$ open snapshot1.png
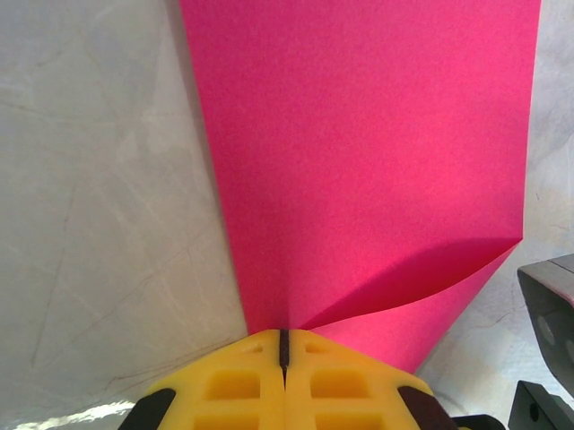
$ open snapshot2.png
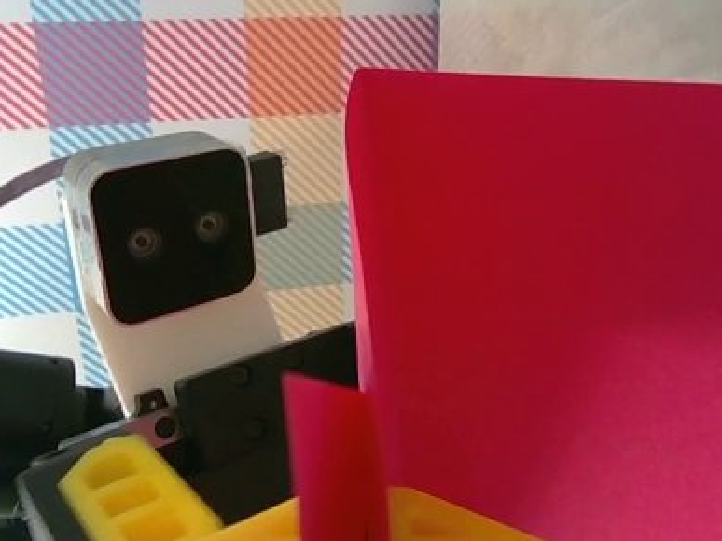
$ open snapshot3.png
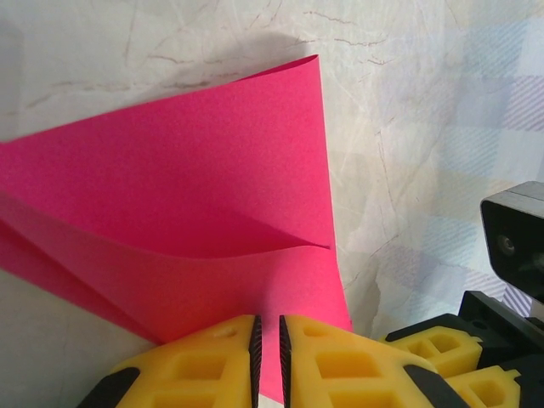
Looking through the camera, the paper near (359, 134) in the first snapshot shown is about 81 mm away.
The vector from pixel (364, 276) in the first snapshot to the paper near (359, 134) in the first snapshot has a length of 40 mm.
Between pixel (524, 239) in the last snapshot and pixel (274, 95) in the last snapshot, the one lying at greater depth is pixel (524, 239) in the last snapshot.
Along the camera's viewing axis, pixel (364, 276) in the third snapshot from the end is 99 mm out.
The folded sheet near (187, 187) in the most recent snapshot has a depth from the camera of 69 mm.
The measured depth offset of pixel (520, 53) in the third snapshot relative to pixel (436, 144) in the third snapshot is 81 mm.
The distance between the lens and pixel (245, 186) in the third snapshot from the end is 72 mm.
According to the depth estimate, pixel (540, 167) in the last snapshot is 489 mm from the camera.
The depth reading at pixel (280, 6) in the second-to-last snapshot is 629 mm.
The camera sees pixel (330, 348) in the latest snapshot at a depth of 70 mm.
